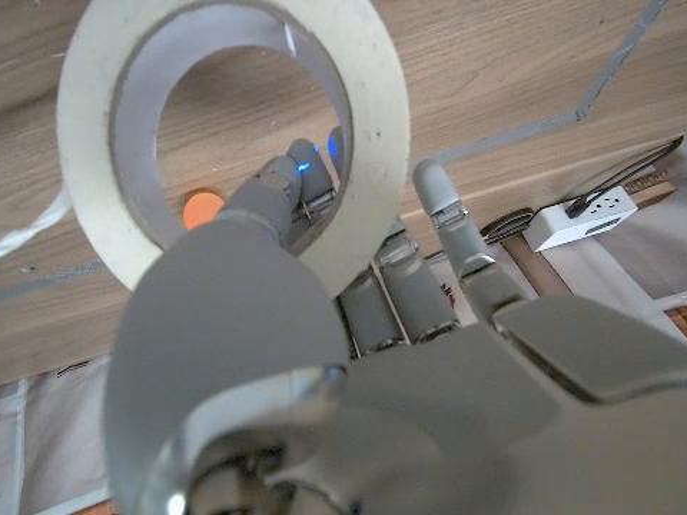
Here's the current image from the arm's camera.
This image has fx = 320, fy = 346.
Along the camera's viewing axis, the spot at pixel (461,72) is 0.28 metres out.
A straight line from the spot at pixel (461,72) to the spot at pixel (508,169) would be 0.19 metres long.
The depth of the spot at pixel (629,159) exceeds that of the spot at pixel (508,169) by 0.06 metres.
